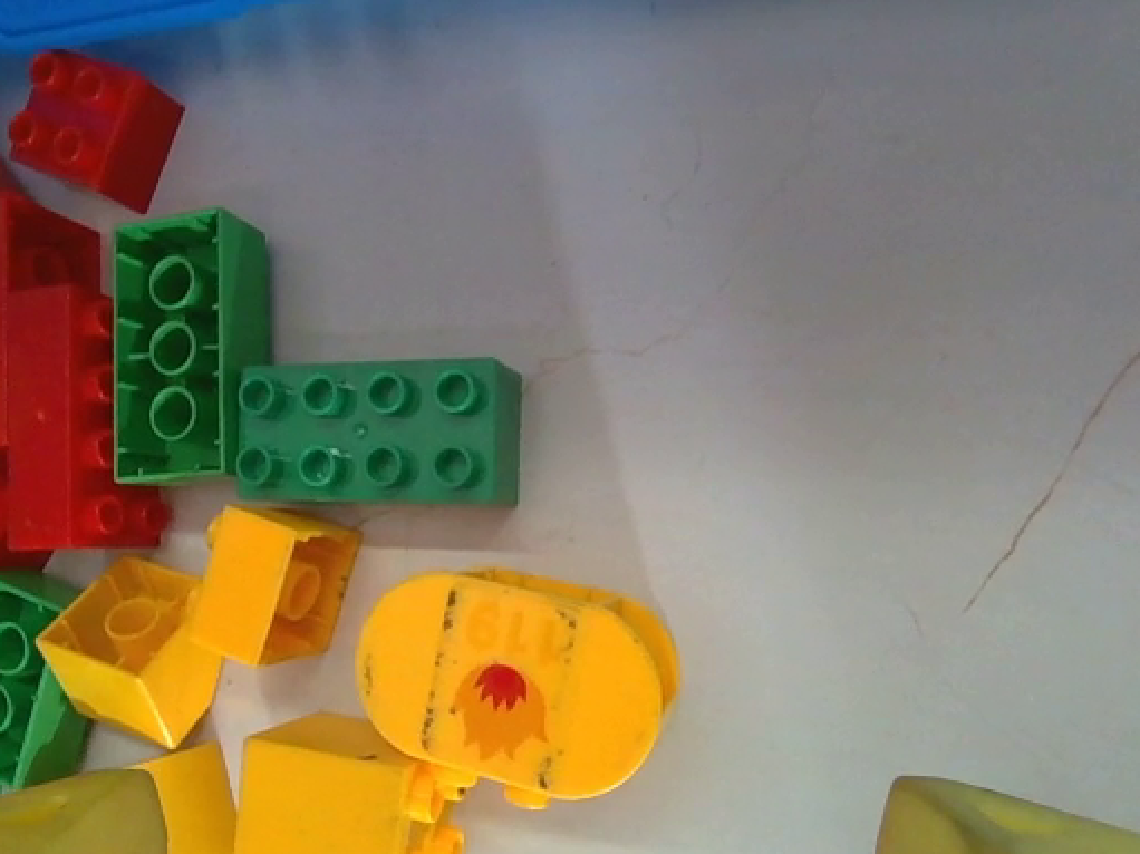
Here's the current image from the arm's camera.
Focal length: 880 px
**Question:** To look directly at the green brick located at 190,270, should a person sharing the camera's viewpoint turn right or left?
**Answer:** left

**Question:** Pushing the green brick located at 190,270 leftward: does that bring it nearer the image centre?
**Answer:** no

